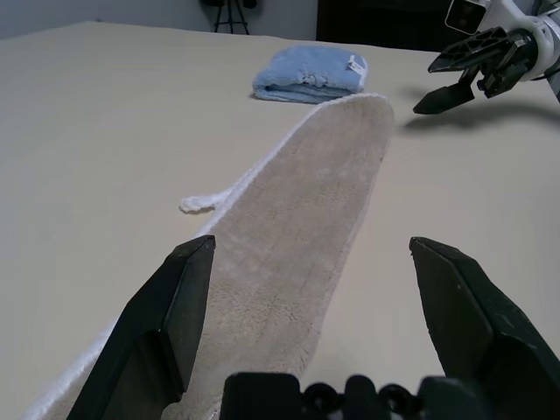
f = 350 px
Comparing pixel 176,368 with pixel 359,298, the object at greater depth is pixel 359,298.
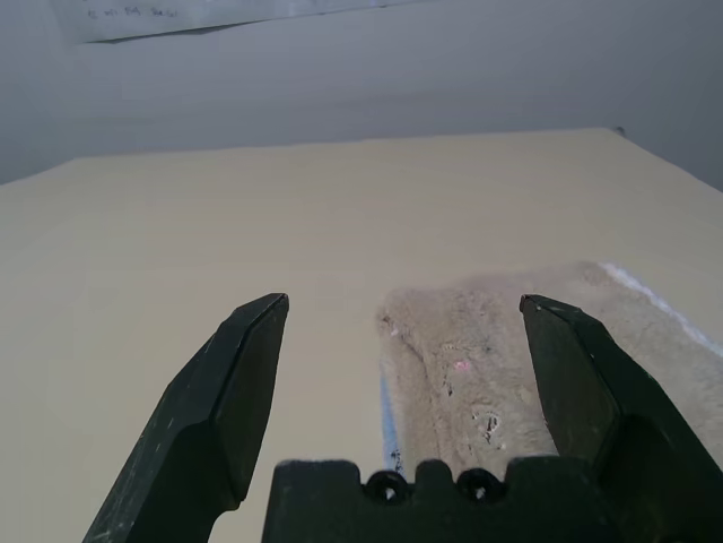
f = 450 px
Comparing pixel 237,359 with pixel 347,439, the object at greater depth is pixel 347,439.
